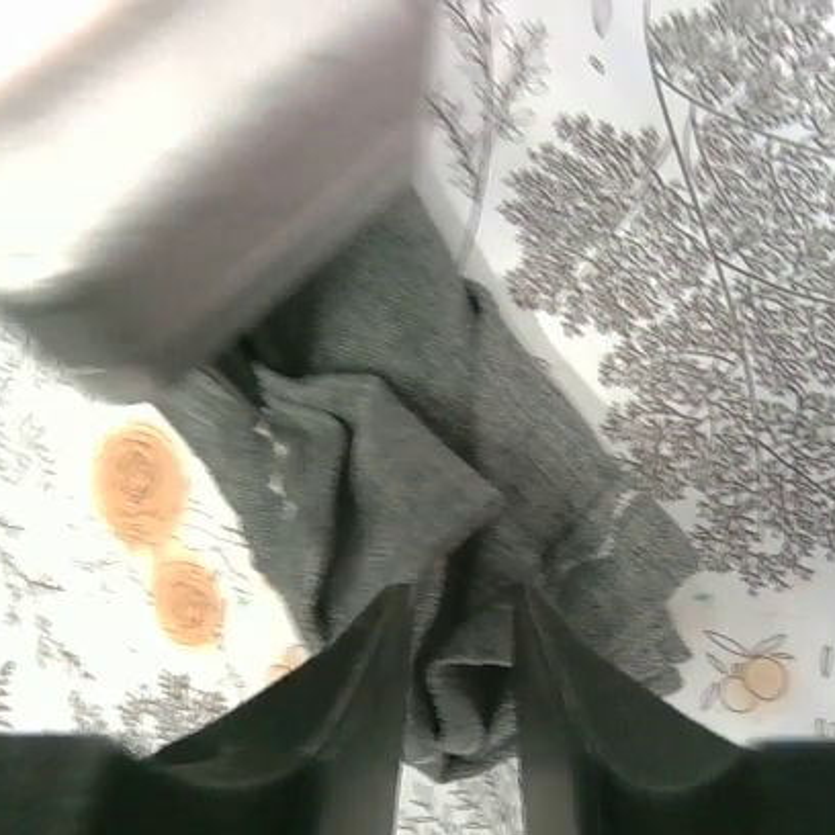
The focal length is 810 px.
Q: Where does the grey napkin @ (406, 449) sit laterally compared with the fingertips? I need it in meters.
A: For the grey napkin @ (406, 449): 0.013 m to the left.
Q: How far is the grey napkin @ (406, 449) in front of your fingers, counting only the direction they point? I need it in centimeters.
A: 4.6 cm forward.
